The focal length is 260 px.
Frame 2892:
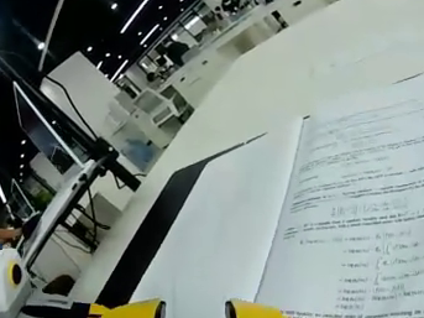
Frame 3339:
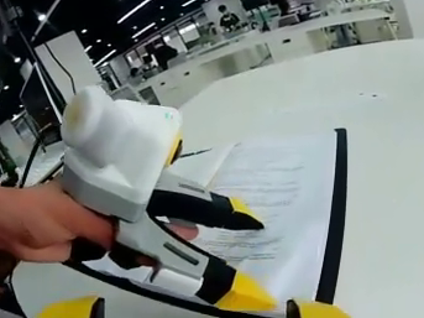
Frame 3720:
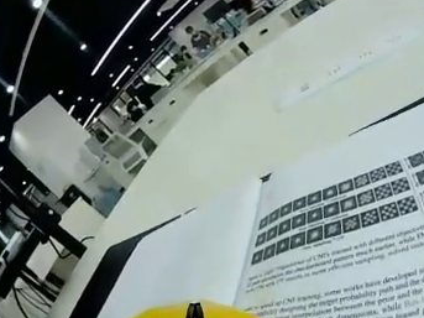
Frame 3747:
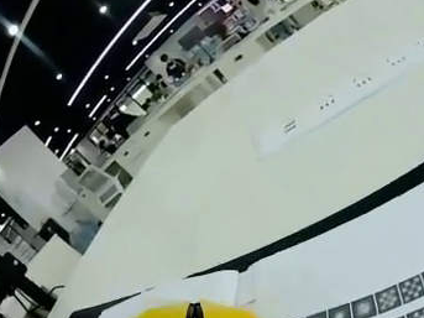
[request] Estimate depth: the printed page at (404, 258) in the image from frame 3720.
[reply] 78 millimetres
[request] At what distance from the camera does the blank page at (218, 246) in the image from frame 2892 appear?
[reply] 241 millimetres
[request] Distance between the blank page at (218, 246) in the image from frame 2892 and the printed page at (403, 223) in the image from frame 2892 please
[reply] 168 millimetres
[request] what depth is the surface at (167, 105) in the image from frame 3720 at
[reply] 2614 millimetres
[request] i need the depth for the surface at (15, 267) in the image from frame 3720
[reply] 318 millimetres
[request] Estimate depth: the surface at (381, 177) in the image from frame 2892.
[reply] 163 millimetres
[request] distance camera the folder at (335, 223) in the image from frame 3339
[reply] 237 millimetres
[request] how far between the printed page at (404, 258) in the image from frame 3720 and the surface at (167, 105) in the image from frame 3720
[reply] 2655 millimetres
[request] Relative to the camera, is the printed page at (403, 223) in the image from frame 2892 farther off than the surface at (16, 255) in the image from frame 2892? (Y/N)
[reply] N
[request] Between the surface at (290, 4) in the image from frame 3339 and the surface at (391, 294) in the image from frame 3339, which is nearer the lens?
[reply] the surface at (391, 294) in the image from frame 3339
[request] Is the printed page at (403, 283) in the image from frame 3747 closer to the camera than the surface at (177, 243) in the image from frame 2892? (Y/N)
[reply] Y
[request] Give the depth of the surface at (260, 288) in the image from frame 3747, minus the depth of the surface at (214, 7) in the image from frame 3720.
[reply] -4881 millimetres
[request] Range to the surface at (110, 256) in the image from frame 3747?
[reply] 334 millimetres
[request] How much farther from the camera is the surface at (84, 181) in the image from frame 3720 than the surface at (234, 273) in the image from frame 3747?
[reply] 3774 millimetres
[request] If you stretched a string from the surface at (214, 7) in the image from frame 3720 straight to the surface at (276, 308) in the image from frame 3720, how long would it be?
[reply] 5922 millimetres
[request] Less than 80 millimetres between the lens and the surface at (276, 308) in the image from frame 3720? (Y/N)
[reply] N
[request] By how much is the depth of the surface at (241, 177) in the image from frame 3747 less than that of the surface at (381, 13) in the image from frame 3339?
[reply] 1595 millimetres
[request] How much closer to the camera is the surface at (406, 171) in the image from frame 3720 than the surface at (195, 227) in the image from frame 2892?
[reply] 192 millimetres
